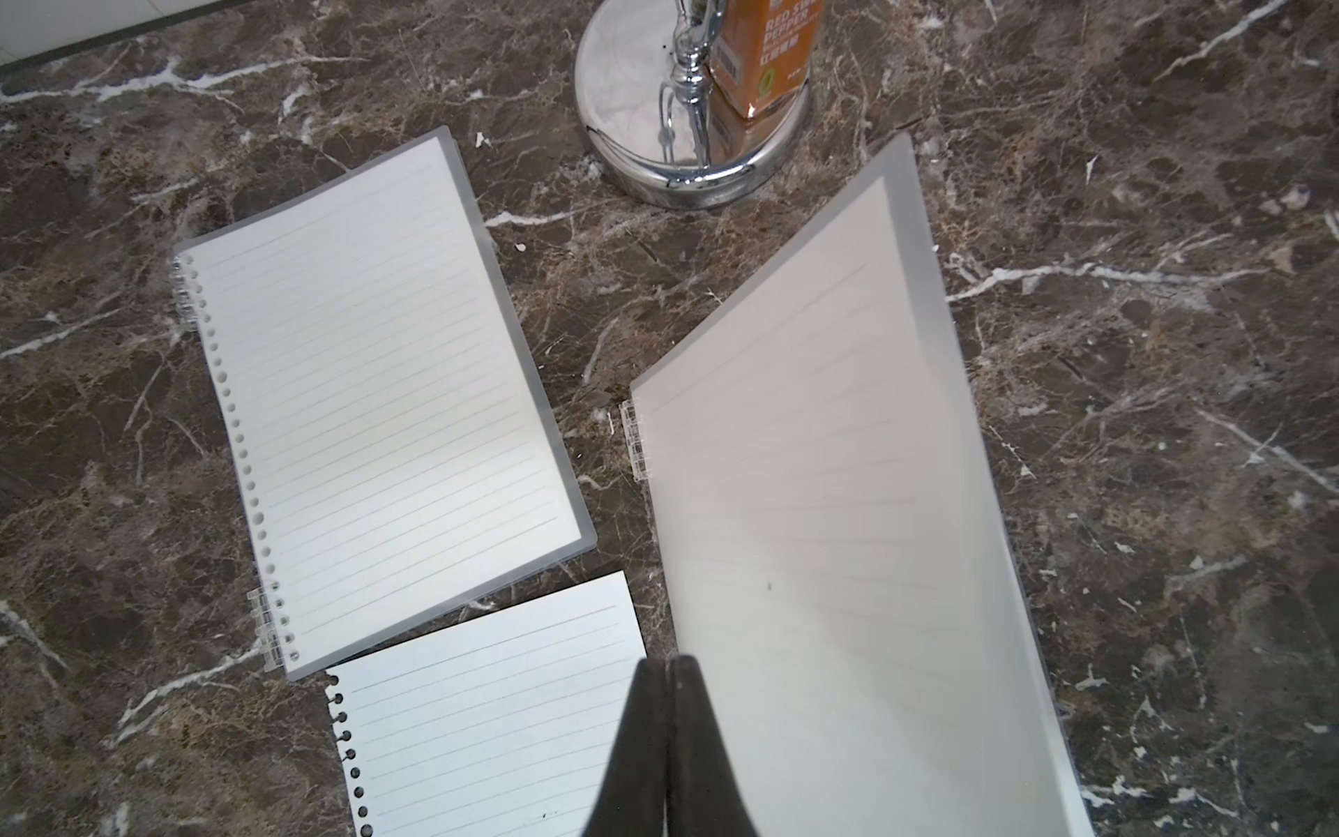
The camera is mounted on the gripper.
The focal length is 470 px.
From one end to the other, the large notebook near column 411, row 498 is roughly 26.0 cm.
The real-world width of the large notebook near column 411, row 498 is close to 18.6 cm.
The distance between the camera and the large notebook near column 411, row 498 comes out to 27.0 cm.
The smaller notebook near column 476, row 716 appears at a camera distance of 25.5 cm.
